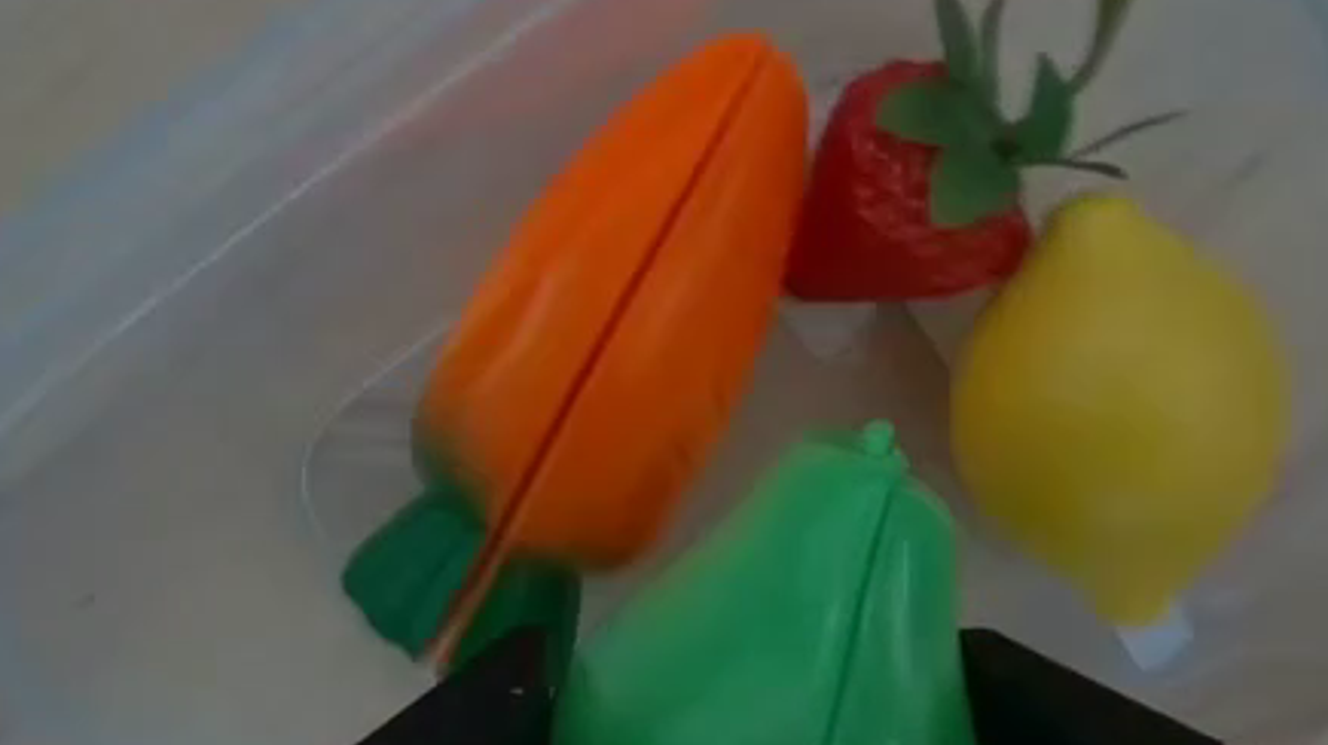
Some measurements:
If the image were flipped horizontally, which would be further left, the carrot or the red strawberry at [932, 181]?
the red strawberry
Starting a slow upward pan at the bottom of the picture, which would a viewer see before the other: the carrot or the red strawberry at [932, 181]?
the carrot
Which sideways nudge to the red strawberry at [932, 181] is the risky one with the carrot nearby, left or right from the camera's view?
left
